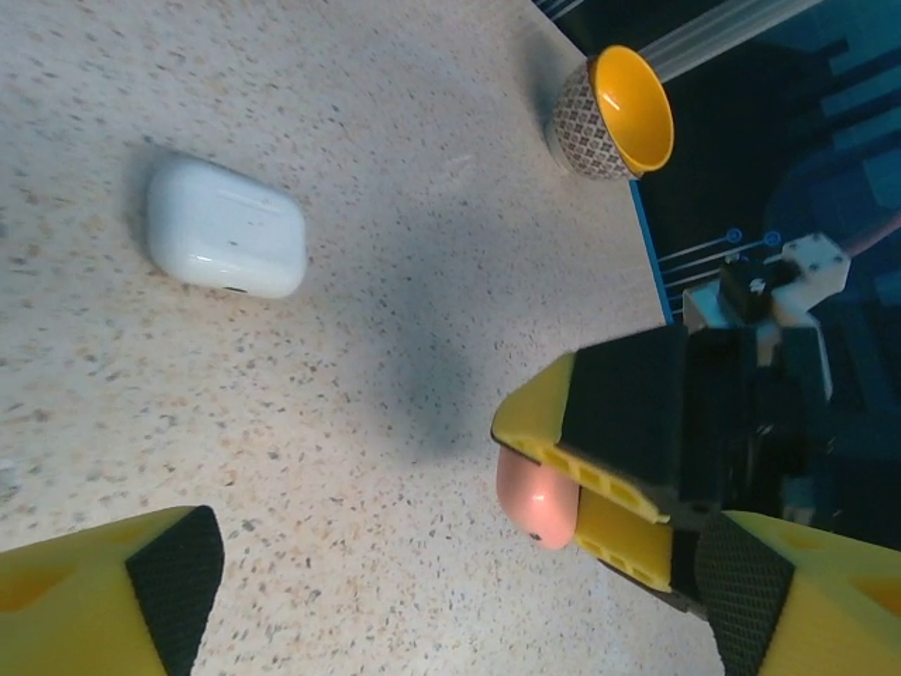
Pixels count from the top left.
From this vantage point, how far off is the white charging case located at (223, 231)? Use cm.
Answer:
Roughly 18.8 cm from the viewpoint.
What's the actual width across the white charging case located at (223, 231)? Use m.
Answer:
Just about 0.056 m.
